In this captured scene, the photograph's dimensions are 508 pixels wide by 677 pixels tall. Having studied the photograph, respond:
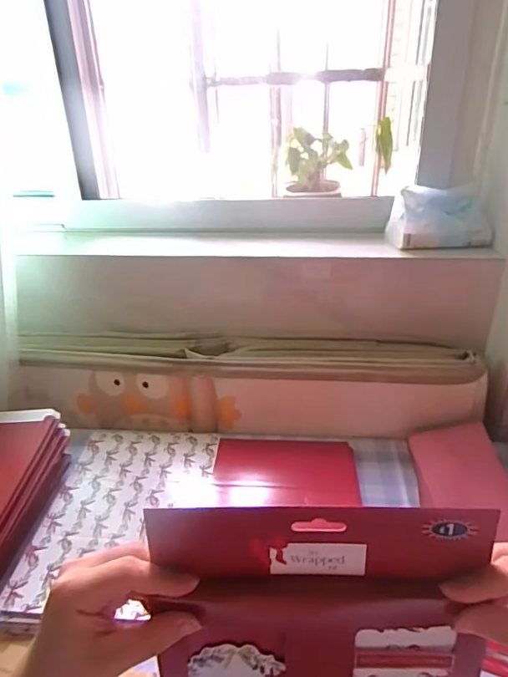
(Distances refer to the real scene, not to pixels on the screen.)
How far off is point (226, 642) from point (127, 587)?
69 millimetres

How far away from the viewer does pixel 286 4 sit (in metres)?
0.939

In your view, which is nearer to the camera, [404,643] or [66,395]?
[404,643]

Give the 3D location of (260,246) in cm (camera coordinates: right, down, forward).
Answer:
(1.0, -15.2, 78.5)

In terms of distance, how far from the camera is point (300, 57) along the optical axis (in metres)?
0.982

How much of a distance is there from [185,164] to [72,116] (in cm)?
28.5

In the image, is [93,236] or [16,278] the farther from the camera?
[93,236]

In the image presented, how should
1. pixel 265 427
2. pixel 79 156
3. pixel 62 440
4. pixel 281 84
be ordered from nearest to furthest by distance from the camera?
pixel 62 440, pixel 265 427, pixel 79 156, pixel 281 84

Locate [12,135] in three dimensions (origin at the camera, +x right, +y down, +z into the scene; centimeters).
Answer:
(-31.4, -26.3, 62.0)

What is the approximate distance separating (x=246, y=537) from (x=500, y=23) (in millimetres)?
723

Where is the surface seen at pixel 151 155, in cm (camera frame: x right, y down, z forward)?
(-20.6, -36.8, 96.4)

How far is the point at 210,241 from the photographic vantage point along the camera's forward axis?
805 mm

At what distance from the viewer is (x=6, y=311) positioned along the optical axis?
64.4 centimetres

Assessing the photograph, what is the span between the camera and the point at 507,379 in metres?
0.629

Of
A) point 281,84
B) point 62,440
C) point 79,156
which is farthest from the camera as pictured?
point 281,84

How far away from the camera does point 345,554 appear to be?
0.906ft

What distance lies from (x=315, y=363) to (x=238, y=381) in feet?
0.352

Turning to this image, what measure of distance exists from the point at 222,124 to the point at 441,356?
26.73 inches

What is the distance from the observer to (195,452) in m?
0.627

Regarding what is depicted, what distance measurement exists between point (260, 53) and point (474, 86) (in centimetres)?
47.6

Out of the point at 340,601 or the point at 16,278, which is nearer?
the point at 340,601

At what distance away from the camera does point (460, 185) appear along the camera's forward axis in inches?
28.64

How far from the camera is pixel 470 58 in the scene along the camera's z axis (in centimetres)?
65.9
